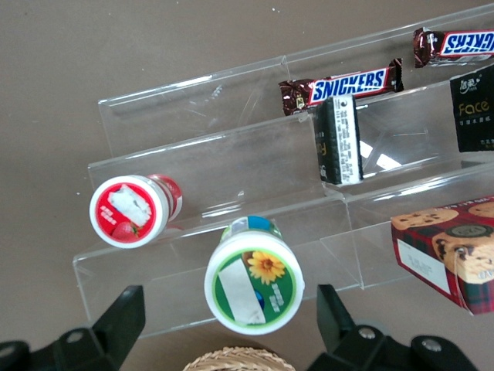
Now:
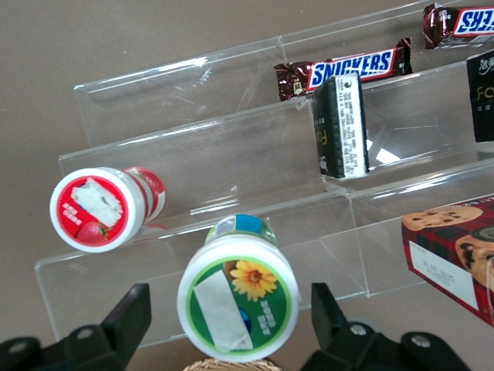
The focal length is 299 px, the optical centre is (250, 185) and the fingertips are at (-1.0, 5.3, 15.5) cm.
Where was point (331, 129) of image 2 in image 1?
[330, 142]
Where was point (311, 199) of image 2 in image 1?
[312, 203]
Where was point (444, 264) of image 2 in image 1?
[425, 257]
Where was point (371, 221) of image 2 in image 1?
[366, 223]
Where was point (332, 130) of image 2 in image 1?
[330, 143]
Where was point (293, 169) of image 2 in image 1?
[296, 176]
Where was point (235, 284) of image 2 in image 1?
[251, 270]
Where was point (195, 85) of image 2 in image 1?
[207, 100]
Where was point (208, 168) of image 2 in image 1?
[219, 175]
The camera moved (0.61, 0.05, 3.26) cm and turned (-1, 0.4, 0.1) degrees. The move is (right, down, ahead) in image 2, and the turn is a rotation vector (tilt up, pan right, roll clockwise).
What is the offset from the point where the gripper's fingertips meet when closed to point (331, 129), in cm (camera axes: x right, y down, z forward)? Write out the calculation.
Match in image 1: (330, 142)
Lens distortion: small
Without the rotation = (330, 142) rotated by (1, -0.4, -0.1) degrees = (328, 137)
Parallax in y = 137 − 129 = 8 px, too small to triangulate
Depth ≈ 21.6 cm
Right of the camera = (x − centre x) × depth ÷ focal length = (331 − 250) × 21.6 ÷ 299 = 5.9 cm
Down from the camera = (y − centre y) × depth ÷ focal length = (129 − 185) × 21.6 ÷ 299 = -4.0 cm
Offset = (right, down, depth) − fingertips = (5.9, -4.0, 21.6) − (-1.0, 5.3, 15.5) = (6.9, -9.3, 6.1) cm
Between the fingers? no
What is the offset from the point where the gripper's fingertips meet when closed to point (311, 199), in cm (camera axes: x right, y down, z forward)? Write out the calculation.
Match in image 1: (312, 203)
Lens distortion: small
Without the rotation = (312, 203) rotated by (1, -0.4, -0.1) degrees = (310, 198)
Parallax in x = 310 − 311 = -1 px, too small to triangulate
Depth ≈ 21.3 cm
Right of the camera = (x − centre x) × depth ÷ focal length = (311 − 250) × 21.3 ÷ 299 = 4.3 cm
Down from the camera = (y − centre y) × depth ÷ focal length = (199 − 185) × 21.3 ÷ 299 = 1.0 cm
Offset = (right, down, depth) − fingertips = (4.3, 1.0, 21.3) − (-1.0, 5.3, 15.5) = (5.3, -4.3, 5.8) cm
Between the fingers? no
